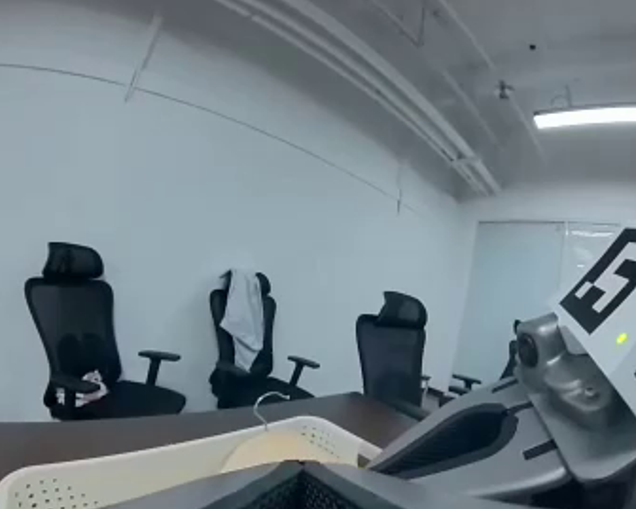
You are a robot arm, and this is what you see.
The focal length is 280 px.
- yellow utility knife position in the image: no yellow utility knife in this image
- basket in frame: 1
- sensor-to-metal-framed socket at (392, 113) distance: can't see any metal-framed socket
